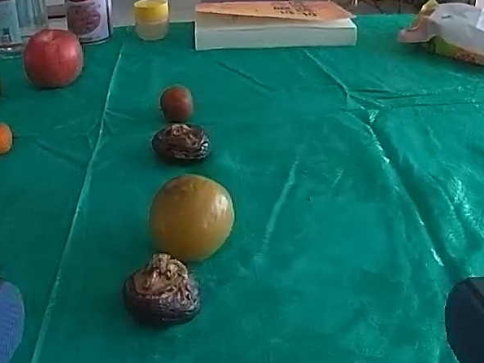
**the depth at the yellow-green round fruit at (192, 216)?
1: 7.1 centimetres 2: 27.4 centimetres 3: 13.9 centimetres**
2: 27.4 centimetres

**How far away from the viewer does the table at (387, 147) sit?
1: 24.8 centimetres 2: 40.1 centimetres 3: 65.0 centimetres**
2: 40.1 centimetres

**Identify whichever of the tins and the red apple lies farther from the camera.
1: the tins 2: the red apple**
1: the tins

**Okay, the dark wrinkled fruit at (161, 290) versus the small dark red fruit at (176, 102): which one's closer to the camera?
1: the small dark red fruit 2: the dark wrinkled fruit**
2: the dark wrinkled fruit

